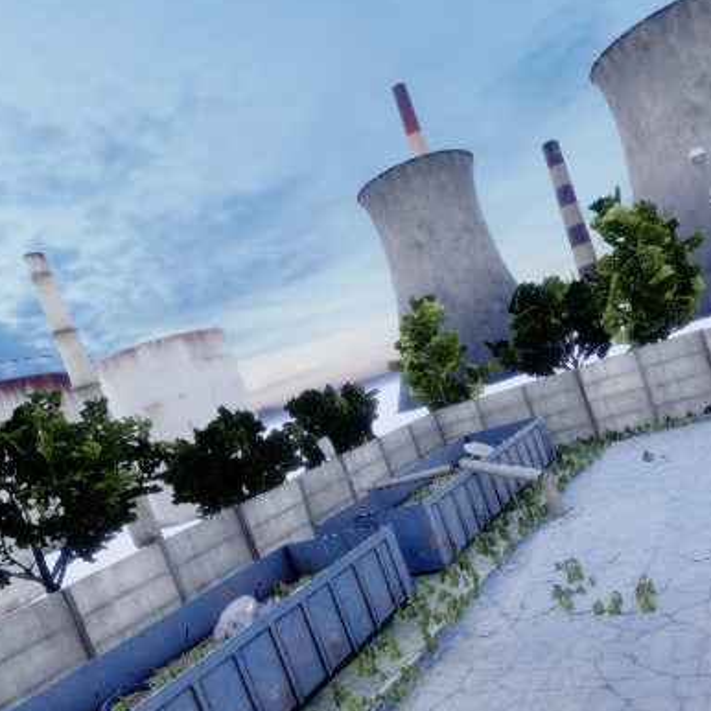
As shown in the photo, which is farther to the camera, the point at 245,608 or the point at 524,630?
the point at 245,608

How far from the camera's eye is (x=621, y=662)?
30.3 ft

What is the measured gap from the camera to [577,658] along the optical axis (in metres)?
9.89

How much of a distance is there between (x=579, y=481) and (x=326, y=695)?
1342 cm

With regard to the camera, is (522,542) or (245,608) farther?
(522,542)

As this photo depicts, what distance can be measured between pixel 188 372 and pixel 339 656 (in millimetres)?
48812

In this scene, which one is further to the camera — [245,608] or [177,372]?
[177,372]

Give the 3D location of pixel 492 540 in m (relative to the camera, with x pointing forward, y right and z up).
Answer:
(17.78, 4.40, -5.95)

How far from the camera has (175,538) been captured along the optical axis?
744 inches

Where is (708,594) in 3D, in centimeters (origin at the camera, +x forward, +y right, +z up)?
(1030, 693, -469)

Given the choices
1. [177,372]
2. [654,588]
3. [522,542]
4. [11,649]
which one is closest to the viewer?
[654,588]

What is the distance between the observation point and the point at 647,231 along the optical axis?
1053 inches

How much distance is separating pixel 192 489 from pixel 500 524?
458 inches

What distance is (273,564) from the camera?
17882mm

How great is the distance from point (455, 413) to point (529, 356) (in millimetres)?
5935

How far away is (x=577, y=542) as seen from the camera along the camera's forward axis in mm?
15498

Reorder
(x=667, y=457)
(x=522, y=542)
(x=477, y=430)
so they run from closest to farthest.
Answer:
1. (x=522, y=542)
2. (x=667, y=457)
3. (x=477, y=430)

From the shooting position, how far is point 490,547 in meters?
17.1

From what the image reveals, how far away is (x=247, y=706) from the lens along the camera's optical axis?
11.0 metres

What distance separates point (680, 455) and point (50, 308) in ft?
160

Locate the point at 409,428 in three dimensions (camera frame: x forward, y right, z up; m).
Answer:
(30.54, 2.97, -3.97)

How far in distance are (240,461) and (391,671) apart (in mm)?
12142

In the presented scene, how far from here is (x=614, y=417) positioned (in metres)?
27.2
